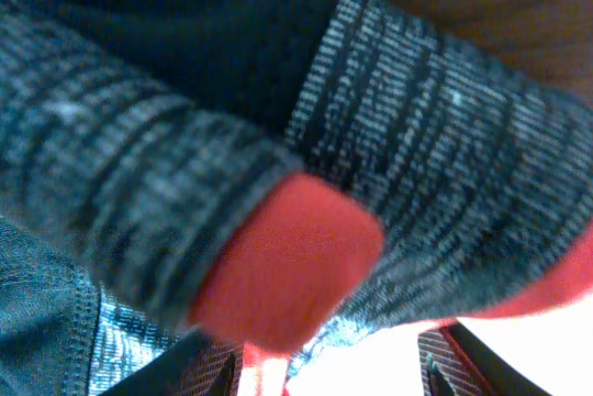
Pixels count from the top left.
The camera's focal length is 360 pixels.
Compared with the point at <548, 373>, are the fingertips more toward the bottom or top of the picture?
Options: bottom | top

top

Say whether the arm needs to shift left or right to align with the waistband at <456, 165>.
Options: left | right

right

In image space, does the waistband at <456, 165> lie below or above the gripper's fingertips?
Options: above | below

above

